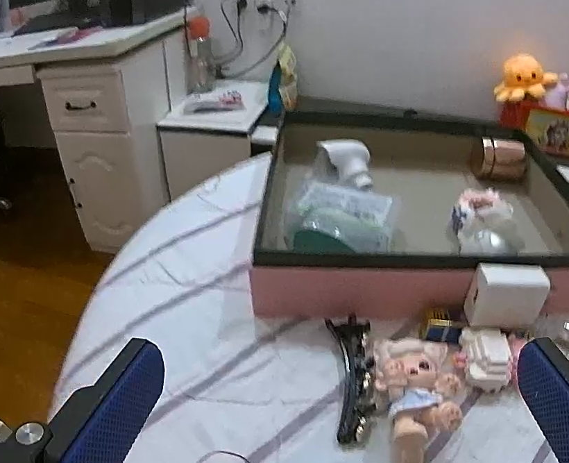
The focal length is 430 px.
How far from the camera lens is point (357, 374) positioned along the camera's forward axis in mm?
248

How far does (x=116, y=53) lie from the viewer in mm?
983

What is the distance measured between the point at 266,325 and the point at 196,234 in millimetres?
119

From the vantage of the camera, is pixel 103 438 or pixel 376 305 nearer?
pixel 103 438

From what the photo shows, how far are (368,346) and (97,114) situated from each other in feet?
3.563

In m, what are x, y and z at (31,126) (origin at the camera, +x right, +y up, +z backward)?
(-1.321, 0.518, -1.883)

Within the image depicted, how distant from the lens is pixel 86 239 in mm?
1424

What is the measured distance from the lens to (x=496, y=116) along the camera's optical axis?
4.470ft

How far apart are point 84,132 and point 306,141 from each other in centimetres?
93.1

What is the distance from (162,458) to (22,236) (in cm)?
164.0

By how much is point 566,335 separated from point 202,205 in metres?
0.341

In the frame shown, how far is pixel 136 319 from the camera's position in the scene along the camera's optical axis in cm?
29.3

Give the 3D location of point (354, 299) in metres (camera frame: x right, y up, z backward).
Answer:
(0.048, -0.047, -0.287)

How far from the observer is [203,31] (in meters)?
1.310

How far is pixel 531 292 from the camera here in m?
0.245

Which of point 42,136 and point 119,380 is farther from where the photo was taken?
point 42,136

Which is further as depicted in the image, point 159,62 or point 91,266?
point 91,266

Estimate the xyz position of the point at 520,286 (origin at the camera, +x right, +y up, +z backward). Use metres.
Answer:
(0.151, -0.037, -0.244)

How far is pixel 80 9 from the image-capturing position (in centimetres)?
133.1

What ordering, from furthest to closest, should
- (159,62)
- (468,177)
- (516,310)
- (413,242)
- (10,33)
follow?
(10,33) > (159,62) > (468,177) > (413,242) > (516,310)

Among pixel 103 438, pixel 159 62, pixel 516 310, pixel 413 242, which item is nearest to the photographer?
pixel 103 438

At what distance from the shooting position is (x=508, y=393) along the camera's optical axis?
0.238m

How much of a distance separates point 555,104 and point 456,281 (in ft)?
3.890
